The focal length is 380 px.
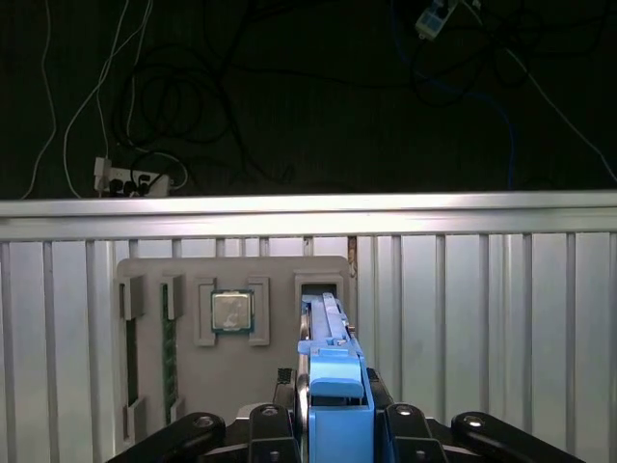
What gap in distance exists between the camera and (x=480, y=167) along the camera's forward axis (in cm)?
117.3

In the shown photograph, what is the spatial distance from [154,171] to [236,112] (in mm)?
311

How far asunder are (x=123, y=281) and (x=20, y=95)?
1.247 m

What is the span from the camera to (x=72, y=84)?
1180 millimetres

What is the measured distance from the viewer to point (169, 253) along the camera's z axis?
34.4cm

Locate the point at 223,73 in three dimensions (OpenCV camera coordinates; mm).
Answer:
(-261, -498, 1162)

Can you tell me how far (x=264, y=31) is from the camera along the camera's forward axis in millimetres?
1155

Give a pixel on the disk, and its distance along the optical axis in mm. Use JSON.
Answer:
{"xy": [328, 333], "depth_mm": 170}

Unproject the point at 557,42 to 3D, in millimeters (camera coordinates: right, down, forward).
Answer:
(765, -594, 1157)

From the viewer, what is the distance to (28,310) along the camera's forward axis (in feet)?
1.136

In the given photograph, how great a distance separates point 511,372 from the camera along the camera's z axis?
34.8 cm

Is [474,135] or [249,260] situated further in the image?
[474,135]

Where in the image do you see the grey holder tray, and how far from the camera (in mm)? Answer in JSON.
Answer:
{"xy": [194, 275], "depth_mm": 335}

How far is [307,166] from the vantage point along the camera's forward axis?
45.95 inches

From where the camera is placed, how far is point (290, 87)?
1161mm

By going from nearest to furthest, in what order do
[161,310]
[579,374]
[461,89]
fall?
[161,310] < [579,374] < [461,89]

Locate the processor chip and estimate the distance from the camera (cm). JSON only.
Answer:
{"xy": [232, 311], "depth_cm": 32.5}

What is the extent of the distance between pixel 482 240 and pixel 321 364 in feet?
0.878

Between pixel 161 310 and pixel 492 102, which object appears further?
pixel 492 102

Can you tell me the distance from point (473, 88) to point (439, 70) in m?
0.120
